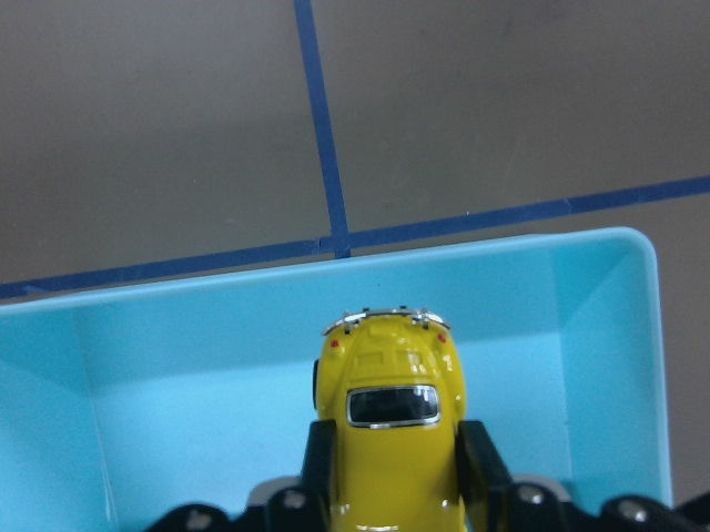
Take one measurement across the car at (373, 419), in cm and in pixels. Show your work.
Actual span ~ 4.5 cm
Opposite edges: (318, 419), (463, 419)
Apparent span = 463 - 318 = 145 px
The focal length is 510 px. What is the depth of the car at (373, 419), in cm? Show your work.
Depth = focal length * actual span / apparent span = 510 * 4.5 / 145 = 15.8 cm
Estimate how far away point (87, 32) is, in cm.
30.5
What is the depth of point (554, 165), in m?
0.30
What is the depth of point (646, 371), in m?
0.23
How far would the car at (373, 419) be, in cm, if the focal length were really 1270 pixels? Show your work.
Depth = focal length * actual span / apparent span = 1270 * 4.5 / 145 = 39.4 cm
